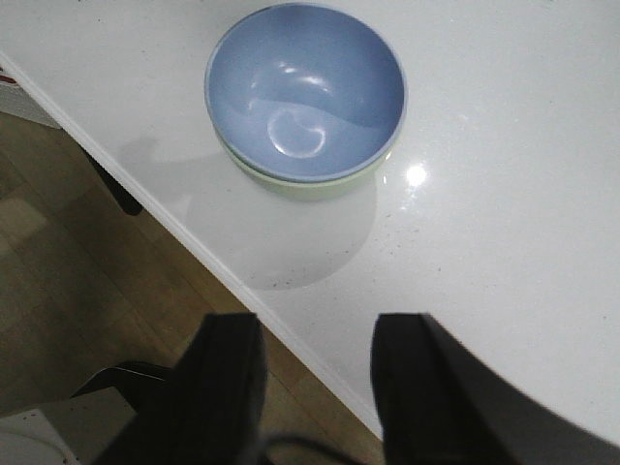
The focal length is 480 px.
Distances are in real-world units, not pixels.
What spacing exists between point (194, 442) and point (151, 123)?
0.366m

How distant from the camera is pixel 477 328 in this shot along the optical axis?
1.065 ft

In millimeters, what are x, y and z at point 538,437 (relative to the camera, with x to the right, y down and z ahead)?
(33, 31, 68)

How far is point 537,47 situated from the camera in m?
0.437

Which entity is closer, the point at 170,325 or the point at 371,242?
the point at 371,242

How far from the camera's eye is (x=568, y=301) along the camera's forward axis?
13.07 inches

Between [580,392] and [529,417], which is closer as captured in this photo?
[529,417]

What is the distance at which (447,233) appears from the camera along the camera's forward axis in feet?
1.166

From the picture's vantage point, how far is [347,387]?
0.309 meters

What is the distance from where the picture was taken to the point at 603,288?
336mm

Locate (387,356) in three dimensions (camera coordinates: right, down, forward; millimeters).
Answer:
(16, 27, 94)

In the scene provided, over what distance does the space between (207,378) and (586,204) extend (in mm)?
363

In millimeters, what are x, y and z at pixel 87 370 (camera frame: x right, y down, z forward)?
(-499, 340, 1097)

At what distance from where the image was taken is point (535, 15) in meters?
0.454

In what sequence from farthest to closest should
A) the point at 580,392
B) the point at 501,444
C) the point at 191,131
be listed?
the point at 191,131 > the point at 580,392 > the point at 501,444

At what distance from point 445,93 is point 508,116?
5.5 cm

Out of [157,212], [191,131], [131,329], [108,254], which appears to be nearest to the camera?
[157,212]

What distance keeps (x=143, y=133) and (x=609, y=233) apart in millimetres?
370

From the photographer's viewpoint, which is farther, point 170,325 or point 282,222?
point 170,325

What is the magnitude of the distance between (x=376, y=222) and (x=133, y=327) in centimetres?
94.0

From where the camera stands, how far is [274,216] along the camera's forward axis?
1.191ft

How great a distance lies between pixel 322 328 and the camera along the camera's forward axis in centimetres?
32.5

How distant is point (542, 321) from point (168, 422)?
0.311 m
